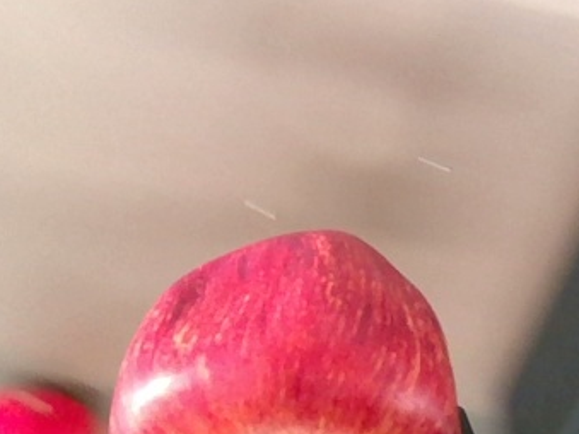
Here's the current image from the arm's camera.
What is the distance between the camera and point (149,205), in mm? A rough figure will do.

That's 337 millimeters.

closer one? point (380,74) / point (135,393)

Looks like point (135,393).

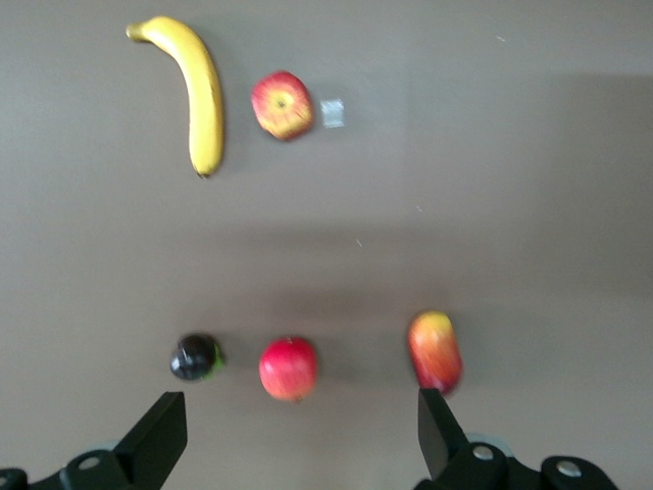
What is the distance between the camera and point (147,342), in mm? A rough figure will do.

That's 568 millimeters.

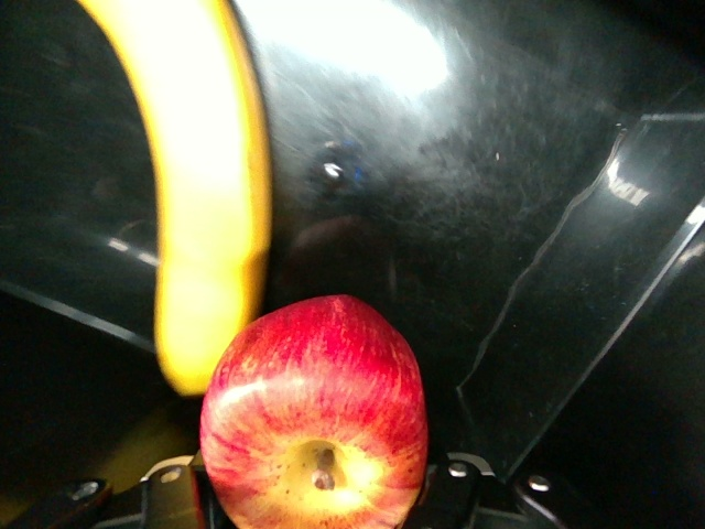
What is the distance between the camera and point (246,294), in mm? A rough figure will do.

That's 160 millimeters.

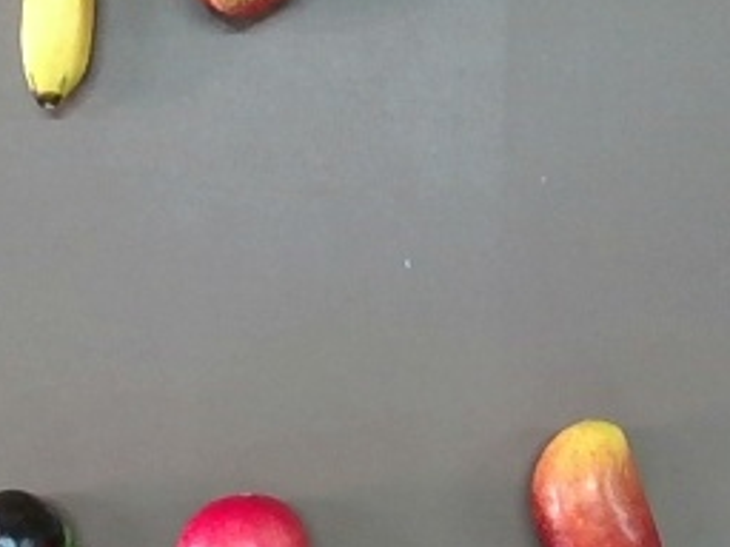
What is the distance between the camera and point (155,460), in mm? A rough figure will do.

That's 633 millimeters.

